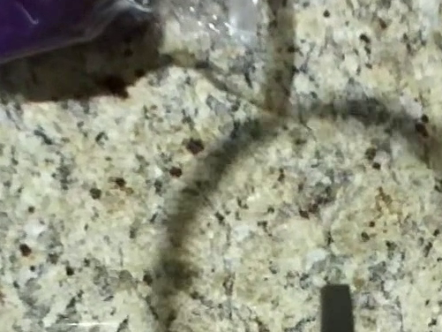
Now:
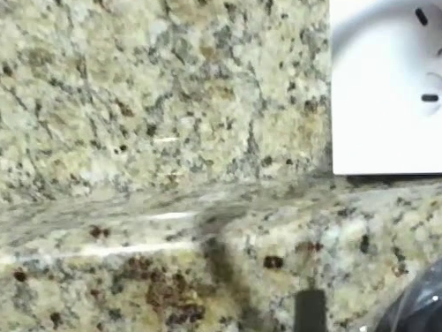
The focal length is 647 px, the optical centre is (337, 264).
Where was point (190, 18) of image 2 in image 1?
[349, 251]
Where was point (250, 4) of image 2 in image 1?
[409, 244]
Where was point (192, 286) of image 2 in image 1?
out of view
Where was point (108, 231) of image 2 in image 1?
out of view
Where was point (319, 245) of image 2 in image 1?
out of view
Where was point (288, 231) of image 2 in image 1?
out of view
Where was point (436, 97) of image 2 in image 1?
out of view
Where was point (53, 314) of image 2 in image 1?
out of view
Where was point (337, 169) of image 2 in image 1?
out of view
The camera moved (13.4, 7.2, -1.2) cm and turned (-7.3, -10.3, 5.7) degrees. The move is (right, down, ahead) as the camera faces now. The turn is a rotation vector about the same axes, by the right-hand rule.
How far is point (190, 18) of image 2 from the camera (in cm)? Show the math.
Match in image 1: (349, 251)
Lens distortion: small
Without the rotation = (349, 251) rotated by (7.3, 10.3, -5.7) degrees = (462, 160)
Parallax in x = 462 - 190 = 272 px
Pixels from centre = 462 - 337 = 125 px
Depth = (focal length * move right - pixels from centre * move ahead) / parallax = (647 * 13.4 - 125 * (-1.2)) / 272 = (8669.8 - (-150)) / 272 = 8819.8 / 272 = 32.4 cm
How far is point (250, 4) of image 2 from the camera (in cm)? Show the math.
Match in image 1: (409, 244)
Lens distortion: small
Without the rotation = (409, 244) rotated by (7.3, 10.3, -5.7) degrees = (525, 145)
Parallax in x = 525 - 250 = 275 px
Pixels from centre = 525 - 337 = 188 px
Depth = (focal length * move right - pixels from centre * move ahead) / parallax = (647 * 13.4 - 188 * (-1.2)) / 275 = (8669.8 - (-225.6)) / 275 = 8895.4 / 275 = 32.3 cm
